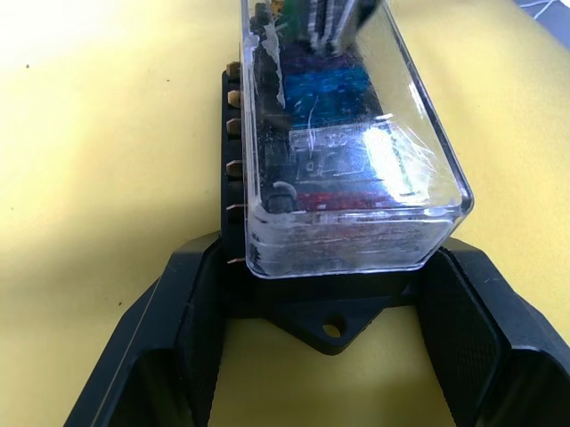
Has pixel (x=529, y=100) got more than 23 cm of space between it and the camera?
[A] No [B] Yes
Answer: A
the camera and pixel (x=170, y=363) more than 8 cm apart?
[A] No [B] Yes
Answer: A
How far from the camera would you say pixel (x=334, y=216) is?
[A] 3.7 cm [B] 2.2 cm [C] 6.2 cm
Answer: C
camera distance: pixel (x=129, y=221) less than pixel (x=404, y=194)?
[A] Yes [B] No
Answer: B
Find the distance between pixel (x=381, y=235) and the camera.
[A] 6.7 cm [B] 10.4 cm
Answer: A
